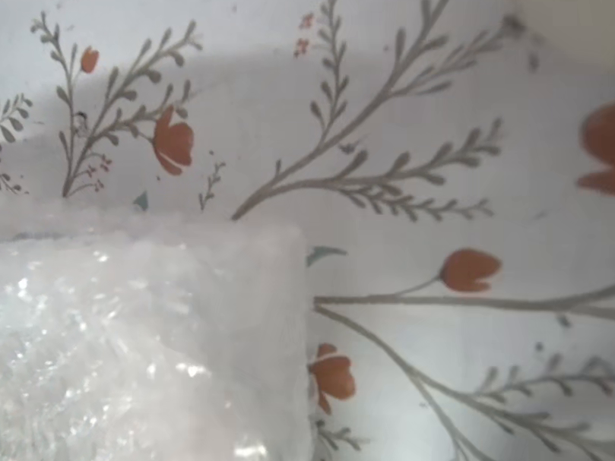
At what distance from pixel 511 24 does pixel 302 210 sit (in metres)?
0.054

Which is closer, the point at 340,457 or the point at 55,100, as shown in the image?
the point at 340,457

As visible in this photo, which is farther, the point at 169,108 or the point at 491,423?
the point at 169,108

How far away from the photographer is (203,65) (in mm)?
139

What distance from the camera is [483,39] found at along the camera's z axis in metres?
0.105

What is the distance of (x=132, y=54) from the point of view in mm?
153

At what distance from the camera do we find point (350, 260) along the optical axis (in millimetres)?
121

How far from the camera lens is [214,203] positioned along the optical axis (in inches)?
5.52

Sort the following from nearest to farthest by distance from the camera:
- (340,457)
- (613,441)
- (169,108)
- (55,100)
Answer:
(613,441)
(340,457)
(169,108)
(55,100)

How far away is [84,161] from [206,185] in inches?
2.13

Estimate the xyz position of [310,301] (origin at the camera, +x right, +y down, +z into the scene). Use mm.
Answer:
(0, 17, 127)

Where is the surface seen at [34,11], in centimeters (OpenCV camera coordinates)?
(-9.4, -6.8, 17.5)

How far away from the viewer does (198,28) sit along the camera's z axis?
140 mm

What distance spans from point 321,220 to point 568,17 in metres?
0.058

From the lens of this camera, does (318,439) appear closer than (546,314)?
No

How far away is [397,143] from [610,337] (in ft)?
0.173

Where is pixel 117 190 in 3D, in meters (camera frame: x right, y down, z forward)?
(-0.061, -0.011, 0.160)

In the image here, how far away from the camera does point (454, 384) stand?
11.0cm

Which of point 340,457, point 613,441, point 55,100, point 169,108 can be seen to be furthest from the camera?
point 55,100

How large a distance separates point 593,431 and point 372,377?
44mm

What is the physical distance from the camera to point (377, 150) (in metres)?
0.116

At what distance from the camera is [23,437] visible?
16.3 cm

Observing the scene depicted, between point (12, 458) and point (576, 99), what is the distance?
19.4 cm
